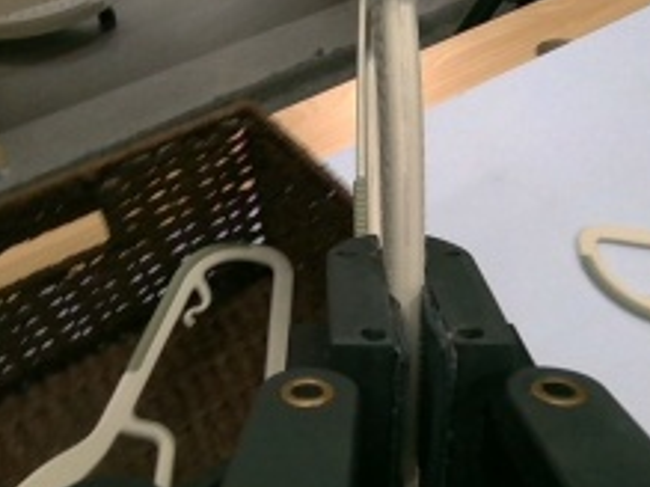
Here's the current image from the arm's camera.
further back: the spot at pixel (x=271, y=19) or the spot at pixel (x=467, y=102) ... The spot at pixel (x=271, y=19)
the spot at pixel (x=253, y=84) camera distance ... 1.61 m
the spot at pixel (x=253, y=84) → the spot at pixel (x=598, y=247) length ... 1.31 m
